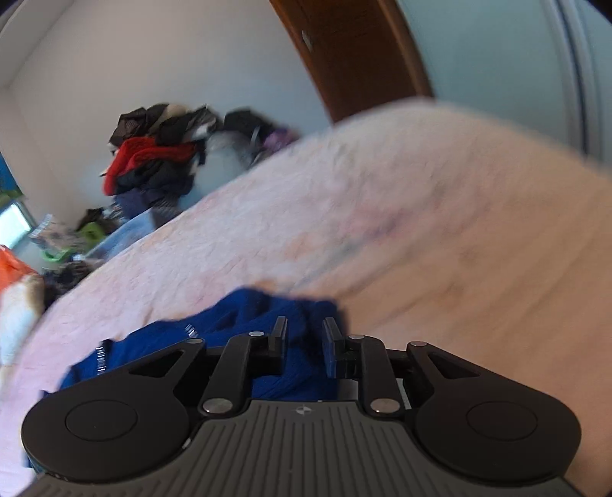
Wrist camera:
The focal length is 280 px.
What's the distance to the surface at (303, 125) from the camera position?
209.0 cm
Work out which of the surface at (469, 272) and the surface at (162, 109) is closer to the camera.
The surface at (469, 272)
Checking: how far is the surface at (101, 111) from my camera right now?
179.6 cm
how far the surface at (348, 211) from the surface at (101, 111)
266.3 cm
